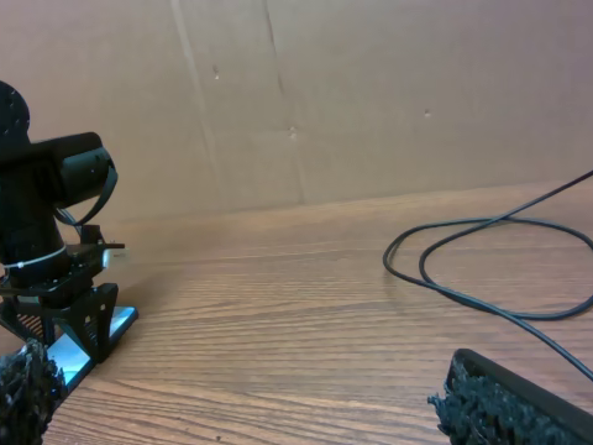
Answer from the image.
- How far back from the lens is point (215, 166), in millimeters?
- 665 mm
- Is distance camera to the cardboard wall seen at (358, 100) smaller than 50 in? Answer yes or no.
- yes
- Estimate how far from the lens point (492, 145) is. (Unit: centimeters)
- 56.6 cm
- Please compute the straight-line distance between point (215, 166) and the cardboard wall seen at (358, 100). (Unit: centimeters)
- 25.3 cm
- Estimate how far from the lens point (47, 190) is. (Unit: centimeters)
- 34.1 cm
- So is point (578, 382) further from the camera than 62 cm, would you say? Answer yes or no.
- no
